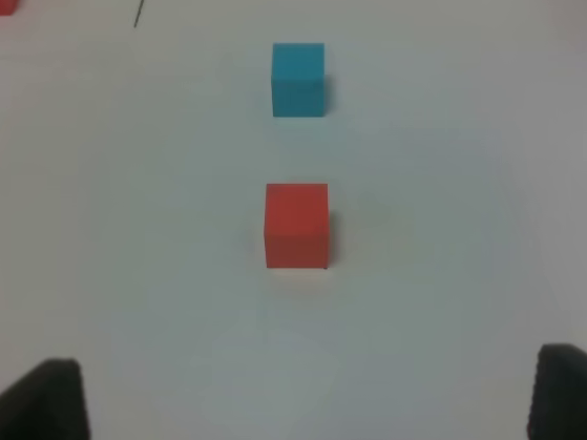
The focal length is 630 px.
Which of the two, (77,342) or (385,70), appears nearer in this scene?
(77,342)

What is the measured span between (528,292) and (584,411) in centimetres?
29.0

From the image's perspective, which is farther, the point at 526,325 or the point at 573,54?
the point at 573,54

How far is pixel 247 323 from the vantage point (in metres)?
0.36

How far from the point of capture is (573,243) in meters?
0.40

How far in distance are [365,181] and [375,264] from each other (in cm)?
6.7

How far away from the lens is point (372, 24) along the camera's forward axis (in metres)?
0.53

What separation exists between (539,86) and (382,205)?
0.550ft

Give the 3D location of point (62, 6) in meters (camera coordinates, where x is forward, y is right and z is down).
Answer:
(0.549, -0.200, -0.184)

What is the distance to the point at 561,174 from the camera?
0.43 m

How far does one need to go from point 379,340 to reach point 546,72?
0.877ft

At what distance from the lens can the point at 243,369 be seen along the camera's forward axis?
34.7 cm

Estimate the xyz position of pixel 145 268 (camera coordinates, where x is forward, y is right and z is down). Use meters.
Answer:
(0.387, -0.091, 0.030)

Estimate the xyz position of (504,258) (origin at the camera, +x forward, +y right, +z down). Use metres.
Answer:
(0.390, 0.128, 0.024)

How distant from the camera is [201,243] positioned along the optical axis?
0.40 meters

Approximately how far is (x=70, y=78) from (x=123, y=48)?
1.96 inches

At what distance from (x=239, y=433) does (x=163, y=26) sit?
349 millimetres

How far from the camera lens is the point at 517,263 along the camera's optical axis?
1.275ft

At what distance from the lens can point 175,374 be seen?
345 mm

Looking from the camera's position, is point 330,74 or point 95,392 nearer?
point 95,392

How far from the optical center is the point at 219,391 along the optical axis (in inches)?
13.35
